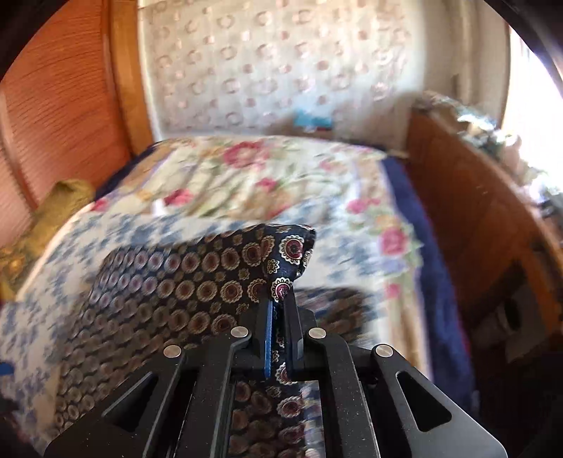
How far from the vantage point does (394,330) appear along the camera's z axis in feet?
1.371

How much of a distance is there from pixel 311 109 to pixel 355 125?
15.84 inches

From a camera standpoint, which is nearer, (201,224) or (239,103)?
(201,224)

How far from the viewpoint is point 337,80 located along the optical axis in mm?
1389

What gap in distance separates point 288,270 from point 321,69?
73.14 inches

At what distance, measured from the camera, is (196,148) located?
3.652 feet

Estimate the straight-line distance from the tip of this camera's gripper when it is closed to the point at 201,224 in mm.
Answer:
200

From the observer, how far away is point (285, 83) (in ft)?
4.873

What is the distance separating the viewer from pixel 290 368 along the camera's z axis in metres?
0.063

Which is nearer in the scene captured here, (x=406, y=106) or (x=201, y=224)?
(x=201, y=224)

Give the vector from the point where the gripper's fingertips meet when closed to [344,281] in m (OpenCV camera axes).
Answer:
(0.073, 0.015, 0.094)

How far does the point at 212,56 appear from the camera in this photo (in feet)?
4.363

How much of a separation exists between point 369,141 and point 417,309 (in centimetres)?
167.6

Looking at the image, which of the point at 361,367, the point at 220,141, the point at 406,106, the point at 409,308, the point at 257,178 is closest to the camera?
the point at 361,367

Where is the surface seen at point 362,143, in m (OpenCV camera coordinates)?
(0.767, -0.793, 1.700)

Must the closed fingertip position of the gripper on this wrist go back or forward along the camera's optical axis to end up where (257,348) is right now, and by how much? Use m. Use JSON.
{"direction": "back", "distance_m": 0.058}

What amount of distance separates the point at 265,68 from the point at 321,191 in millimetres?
1350

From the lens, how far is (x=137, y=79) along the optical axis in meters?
1.339

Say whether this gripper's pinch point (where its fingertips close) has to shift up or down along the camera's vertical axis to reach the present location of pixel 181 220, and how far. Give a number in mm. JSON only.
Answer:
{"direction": "up", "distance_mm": 55}

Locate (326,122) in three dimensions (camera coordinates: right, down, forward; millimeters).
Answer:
(414, -910, 1578)

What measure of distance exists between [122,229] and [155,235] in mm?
76

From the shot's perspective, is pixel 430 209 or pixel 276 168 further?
pixel 430 209

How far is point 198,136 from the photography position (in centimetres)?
123.6

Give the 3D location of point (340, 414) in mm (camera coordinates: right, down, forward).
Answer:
(16, 46, 39)

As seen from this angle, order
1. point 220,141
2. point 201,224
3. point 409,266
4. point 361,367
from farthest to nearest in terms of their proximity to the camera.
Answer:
point 220,141 > point 409,266 > point 201,224 > point 361,367

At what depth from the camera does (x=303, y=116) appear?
161.6cm

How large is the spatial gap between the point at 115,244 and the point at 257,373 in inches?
12.36
